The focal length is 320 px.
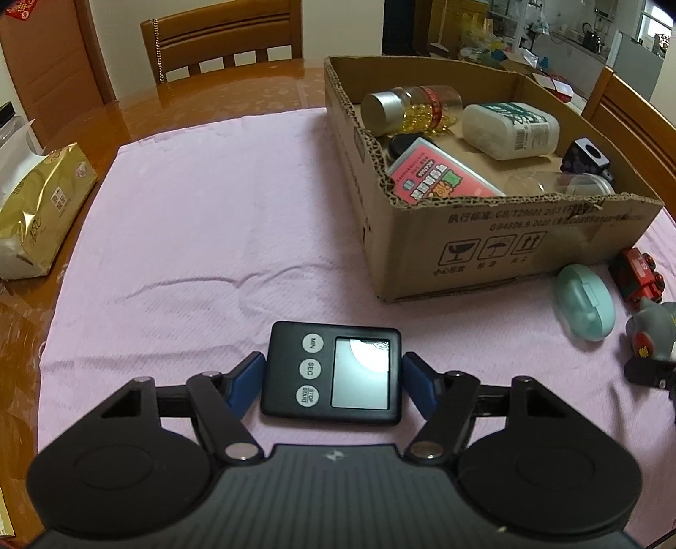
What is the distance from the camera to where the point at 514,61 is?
2.192 metres

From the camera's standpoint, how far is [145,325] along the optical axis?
173mm

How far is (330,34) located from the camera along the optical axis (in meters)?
1.512

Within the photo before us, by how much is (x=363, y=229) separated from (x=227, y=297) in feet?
0.306

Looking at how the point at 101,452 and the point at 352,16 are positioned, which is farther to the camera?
the point at 352,16

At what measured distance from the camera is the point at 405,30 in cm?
277.9

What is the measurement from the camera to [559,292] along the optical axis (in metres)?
0.181

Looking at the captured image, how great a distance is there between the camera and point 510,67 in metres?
2.210

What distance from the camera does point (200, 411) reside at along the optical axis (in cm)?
7.5

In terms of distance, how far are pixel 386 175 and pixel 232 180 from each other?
0.166 meters

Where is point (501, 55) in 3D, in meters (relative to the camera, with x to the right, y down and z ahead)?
(1.749, -2.401, 2.300)

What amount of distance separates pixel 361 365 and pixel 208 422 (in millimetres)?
85

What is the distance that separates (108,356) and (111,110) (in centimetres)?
49.9

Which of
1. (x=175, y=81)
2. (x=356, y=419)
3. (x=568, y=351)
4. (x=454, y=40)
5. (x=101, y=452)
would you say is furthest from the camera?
(x=454, y=40)

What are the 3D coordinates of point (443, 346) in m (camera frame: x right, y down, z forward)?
(0.062, 0.035, 0.170)

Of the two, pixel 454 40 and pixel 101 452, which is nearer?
pixel 101 452

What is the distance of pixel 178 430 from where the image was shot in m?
0.136
